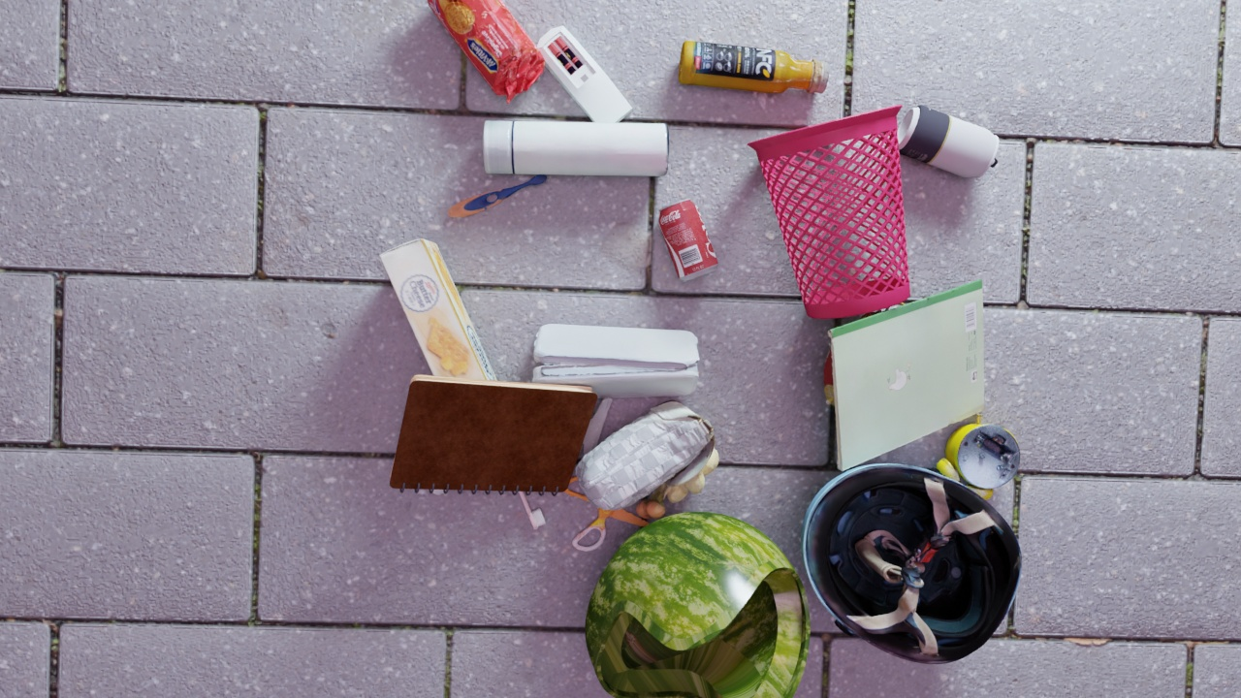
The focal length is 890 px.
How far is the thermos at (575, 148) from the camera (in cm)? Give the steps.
Edge pixels: (482, 146), (668, 150)
True size across the view ~ 23.3 cm
Size in pixels = sqrt((668 - 482)**2 + (150 - 146)**2) = 186 px
Depth = focal length * true size / size in pixels = 890 * 23.3 / 186 = 111.5 cm
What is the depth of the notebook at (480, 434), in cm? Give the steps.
Edge pixels: (400, 432), (582, 444)
True size across the view ~ 22.0 cm
Size in pixels = sqrt((582 - 400)**2 + (444 - 432)**2) = 182 px
Depth = focal length * true size / size in pixels = 890 * 22.0 / 182 = 107.6 cm
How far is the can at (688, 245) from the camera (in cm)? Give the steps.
Edge pixels: (674, 203), (701, 275)
True size across the view ~ 9.7 cm
Size in pixels = sqrt((701 - 674)**2 + (275 - 203)**2) = 77 px
Depth = focal length * true size / size in pixels = 890 * 9.7 / 77 = 112.1 cm
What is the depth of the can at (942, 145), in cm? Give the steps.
Edge pixels: (899, 125), (995, 161)
True size across the view ~ 13.2 cm
Size in pixels = sqrt((995 - 899)**2 + (161 - 125)**2) = 103 px
Depth = focal length * true size / size in pixels = 890 * 13.2 / 103 = 114.1 cm
